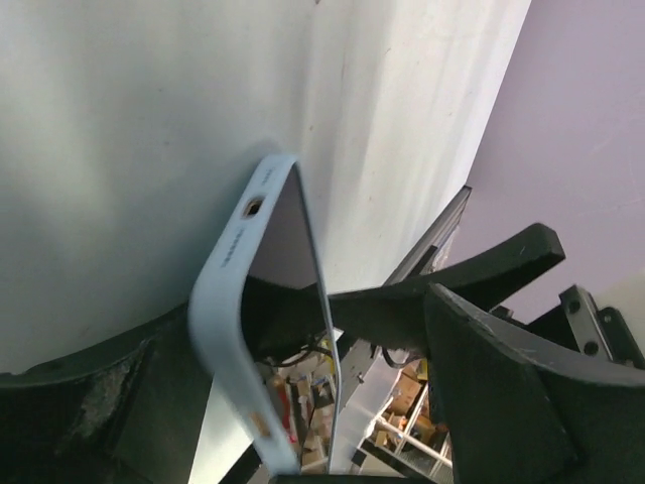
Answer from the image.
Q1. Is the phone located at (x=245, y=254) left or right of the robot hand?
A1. Left.

